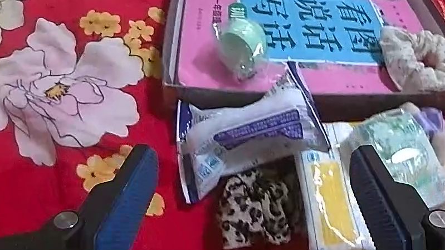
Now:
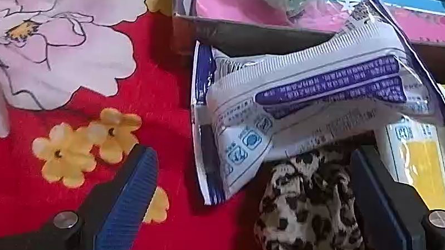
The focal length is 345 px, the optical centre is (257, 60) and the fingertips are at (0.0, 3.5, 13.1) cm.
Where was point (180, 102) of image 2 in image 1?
[169, 140]
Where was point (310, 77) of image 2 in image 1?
[245, 125]
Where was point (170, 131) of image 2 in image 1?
[164, 158]
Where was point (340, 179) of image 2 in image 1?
[270, 186]
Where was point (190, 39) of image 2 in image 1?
[175, 98]
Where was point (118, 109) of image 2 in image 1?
[130, 145]
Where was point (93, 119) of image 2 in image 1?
[115, 152]
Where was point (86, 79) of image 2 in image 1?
[109, 127]
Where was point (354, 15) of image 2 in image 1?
[277, 81]
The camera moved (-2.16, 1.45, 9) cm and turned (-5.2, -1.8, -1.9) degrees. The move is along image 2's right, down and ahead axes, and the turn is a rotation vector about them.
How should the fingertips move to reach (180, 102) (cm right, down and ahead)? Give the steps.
In image 1: (169, 140)
Lens distortion: small
Corrected for the turn = (169, 140) rotated by (5.2, 1.8, 1.9) degrees = (180, 104)
Shift in y = 104 - 102 = 2 px, too small to triangulate
Depth by eye: about 16.6 cm
Right of the camera = (x - centre x) * depth / focal length = (180 - 257) * 16.6 / 345 = -3.7 cm
Down from the camera = (y - centre y) * depth / focal length = (102 - 60) * 16.6 / 345 = 2.0 cm
From the fingertips = (right, down, depth) - fingertips = (-3.7, 2.0, 16.6) - (0.0, 3.5, 13.1) = (-3.7, -1.5, 3.5) cm
Between the fingers? no
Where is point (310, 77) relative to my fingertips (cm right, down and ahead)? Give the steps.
In image 1: (245, 125)
Lens distortion: small
Corrected for the turn = (245, 125) rotated by (5.2, 1.8, 1.9) degrees = (254, 93)
Shift in x = 254 - 310 = -56 px
Pixels from centre = 254 - 257 = -3 px
Depth = (focal length * move right - pixels from centre * move ahead) / shift = (345 * (-2.16) - (-3) * 9) / (-56) = (-745.2 - (-27)) / (-56) = -718.2 / (-56) = 12.8 cm
Right of the camera = (x - centre x) * depth / focal length = (310 - 257) * 12.8 / 345 = 2.0 cm
Down from the camera = (y - centre y) * depth / focal length = (77 - 60) * 12.8 / 345 = 0.6 cm
From the fingertips = (right, down, depth) - fingertips = (2.0, 0.6, 12.8) - (0.0, 3.5, 13.1) = (2.0, -2.9, -0.3) cm
Between the fingers? no
